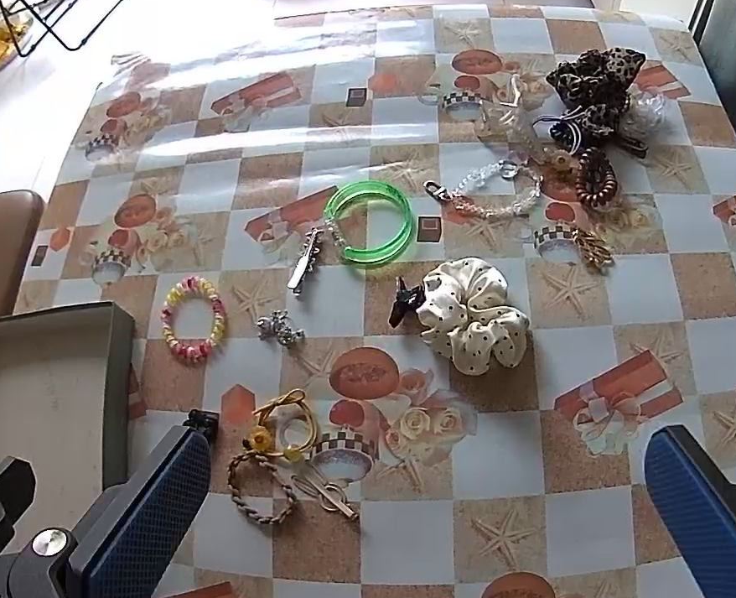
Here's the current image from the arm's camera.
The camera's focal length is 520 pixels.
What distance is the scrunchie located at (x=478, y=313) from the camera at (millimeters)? ~372 mm
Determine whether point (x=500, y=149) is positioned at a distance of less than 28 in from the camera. yes
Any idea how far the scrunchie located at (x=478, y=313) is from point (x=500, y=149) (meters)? ~0.181 m
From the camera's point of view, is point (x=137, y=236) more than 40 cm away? yes
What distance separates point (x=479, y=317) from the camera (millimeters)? ~372 mm
